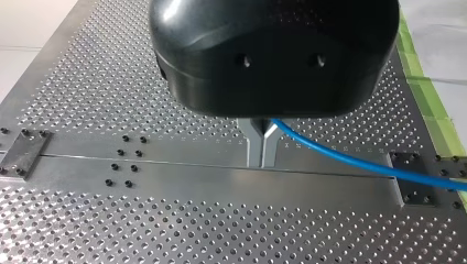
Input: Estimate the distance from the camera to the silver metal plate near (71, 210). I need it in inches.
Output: 19.1 inches.
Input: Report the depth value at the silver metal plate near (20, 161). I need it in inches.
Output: 21.0 inches.
